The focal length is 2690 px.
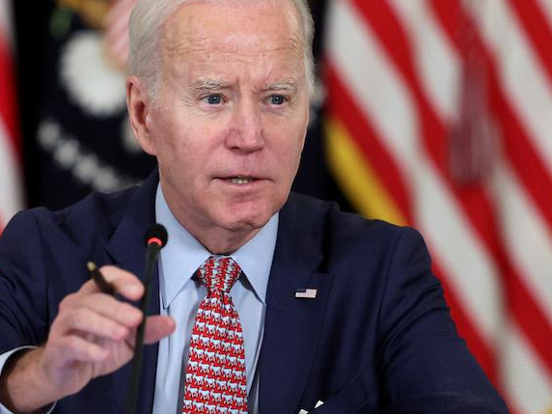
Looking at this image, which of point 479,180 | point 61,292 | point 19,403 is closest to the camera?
point 19,403

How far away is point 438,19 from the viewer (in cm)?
704

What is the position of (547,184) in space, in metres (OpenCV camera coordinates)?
(0.71, -0.06, 7.04)

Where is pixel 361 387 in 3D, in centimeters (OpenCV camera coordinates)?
(13, 27, 408)

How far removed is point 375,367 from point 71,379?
0.90m

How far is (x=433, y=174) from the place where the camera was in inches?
275

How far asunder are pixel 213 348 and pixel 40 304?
12.4 inches

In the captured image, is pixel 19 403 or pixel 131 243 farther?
pixel 131 243

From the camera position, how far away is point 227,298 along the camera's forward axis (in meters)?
4.21

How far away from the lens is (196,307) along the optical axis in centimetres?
421

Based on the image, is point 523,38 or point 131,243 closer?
point 131,243

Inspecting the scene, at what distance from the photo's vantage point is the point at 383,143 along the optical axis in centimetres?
703

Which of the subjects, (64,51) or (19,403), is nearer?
(19,403)

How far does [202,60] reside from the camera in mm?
3991

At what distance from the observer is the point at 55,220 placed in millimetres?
4446

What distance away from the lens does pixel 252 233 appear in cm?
432

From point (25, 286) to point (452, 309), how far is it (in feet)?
9.45

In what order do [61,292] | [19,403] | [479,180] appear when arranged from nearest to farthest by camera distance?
[19,403] → [61,292] → [479,180]

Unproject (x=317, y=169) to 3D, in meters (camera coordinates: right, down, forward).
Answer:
(0.11, -0.10, 7.14)

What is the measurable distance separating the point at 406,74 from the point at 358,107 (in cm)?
16

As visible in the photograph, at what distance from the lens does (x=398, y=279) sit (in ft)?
13.9

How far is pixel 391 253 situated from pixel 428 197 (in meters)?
2.70

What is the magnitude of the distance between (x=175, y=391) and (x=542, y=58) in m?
3.12
